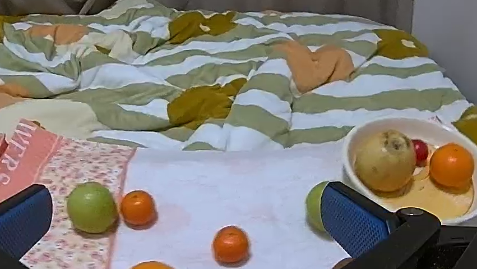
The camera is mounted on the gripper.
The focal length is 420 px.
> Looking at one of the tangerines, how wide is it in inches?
1.4
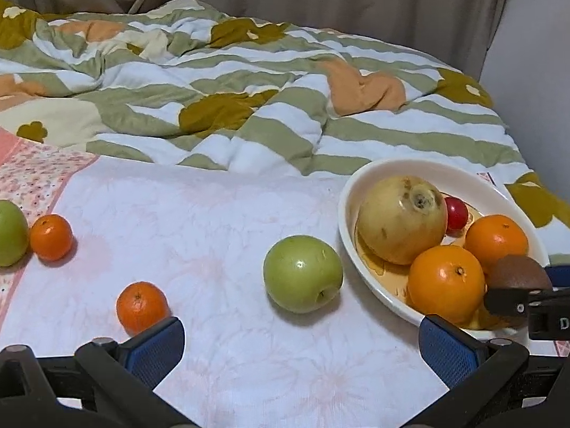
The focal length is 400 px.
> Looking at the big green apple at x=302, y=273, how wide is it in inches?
2.1
